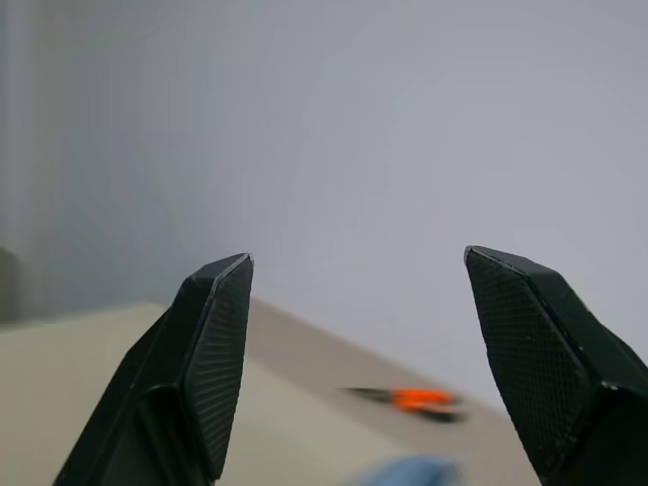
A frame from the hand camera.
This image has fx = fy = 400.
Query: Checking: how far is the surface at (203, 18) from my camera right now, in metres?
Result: 0.835 m.
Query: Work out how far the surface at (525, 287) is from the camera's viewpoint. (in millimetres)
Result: 73 mm.
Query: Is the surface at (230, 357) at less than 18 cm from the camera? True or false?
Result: True.
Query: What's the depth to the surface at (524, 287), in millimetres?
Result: 73 mm.
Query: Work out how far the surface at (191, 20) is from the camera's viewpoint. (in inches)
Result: 33.3 in.
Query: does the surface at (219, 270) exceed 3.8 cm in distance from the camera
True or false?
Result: True.
